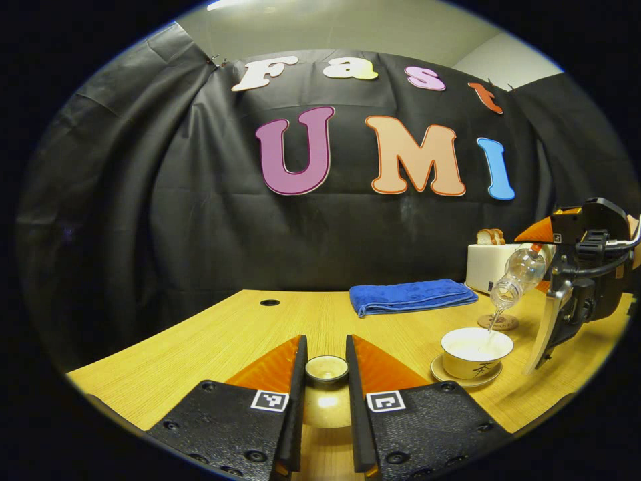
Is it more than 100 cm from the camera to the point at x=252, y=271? No
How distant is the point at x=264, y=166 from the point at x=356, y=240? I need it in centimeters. 40.8 cm
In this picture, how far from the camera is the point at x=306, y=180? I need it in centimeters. 63.1 cm
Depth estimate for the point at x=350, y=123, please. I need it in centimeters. 63.1 cm
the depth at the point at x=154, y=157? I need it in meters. 0.460 m
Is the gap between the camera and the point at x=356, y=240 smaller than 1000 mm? Yes
